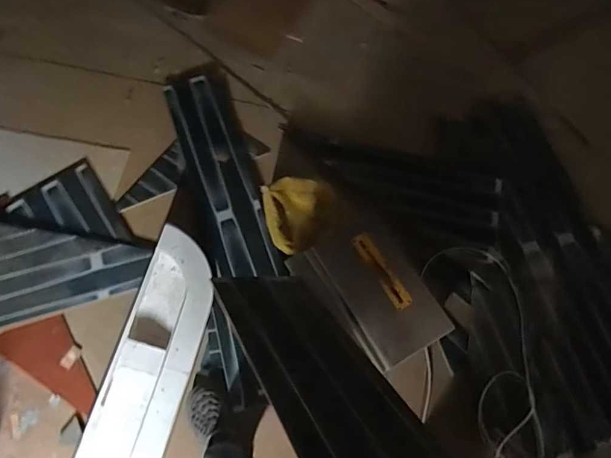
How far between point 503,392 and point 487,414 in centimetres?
7.9

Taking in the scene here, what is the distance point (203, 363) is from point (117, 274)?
435 millimetres

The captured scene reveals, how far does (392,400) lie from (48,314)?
121.9 cm

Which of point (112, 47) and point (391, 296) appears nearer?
point (391, 296)

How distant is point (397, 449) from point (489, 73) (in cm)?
154.8

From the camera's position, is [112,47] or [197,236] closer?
[197,236]

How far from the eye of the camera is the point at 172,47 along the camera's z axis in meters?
1.753

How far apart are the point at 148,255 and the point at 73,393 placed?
0.482 meters

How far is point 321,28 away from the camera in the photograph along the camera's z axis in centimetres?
185.1

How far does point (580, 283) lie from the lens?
4.773ft

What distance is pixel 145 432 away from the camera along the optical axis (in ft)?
4.085

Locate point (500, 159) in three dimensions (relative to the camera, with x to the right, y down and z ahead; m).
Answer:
(0.704, -0.251, 1.656)

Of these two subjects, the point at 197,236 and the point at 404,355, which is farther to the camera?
the point at 197,236

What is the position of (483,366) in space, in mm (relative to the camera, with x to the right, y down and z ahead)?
(513, 400, 1304)

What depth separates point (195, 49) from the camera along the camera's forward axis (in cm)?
176.9

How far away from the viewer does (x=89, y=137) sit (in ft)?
5.400

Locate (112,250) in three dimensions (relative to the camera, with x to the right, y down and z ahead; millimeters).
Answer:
(-657, 74, 1500)

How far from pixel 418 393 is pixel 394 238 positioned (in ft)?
1.608

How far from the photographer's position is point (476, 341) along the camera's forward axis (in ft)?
4.465

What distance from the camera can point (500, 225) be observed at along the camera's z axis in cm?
147.1

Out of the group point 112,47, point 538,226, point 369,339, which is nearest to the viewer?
point 369,339

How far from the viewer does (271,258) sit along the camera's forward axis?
1429 mm

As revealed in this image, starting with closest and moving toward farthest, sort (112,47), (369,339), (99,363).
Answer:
(369,339)
(99,363)
(112,47)
